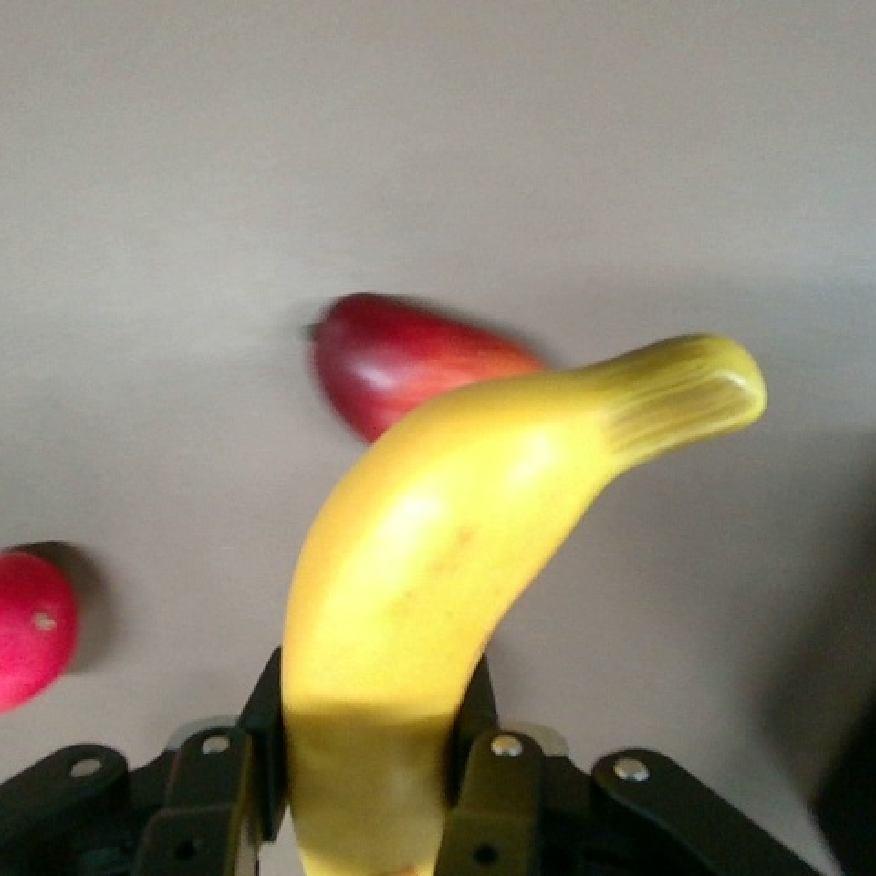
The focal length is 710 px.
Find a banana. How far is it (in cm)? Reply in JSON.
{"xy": [455, 510], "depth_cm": 11.2}
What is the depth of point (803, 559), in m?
0.34
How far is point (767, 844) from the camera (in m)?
0.09
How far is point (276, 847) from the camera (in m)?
0.39
